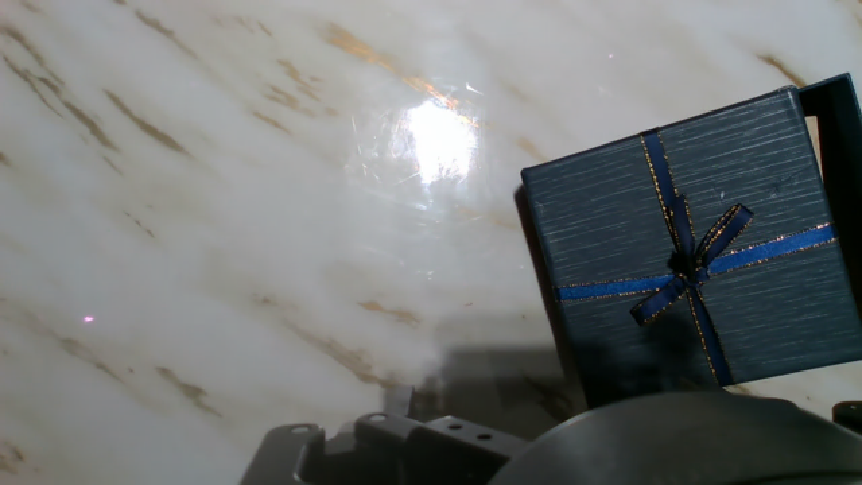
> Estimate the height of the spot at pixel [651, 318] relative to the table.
7.7cm
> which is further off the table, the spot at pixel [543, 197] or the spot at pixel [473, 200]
the spot at pixel [543, 197]
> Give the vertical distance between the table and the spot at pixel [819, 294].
9.8cm
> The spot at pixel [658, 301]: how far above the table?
7.8cm
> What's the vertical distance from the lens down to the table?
42.4cm
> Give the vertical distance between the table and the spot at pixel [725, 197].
8.8cm
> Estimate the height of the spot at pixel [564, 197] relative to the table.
6.9cm
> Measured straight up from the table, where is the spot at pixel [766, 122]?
9.6cm
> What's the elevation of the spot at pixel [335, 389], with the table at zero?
0.0cm
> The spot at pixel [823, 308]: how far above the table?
9.8cm
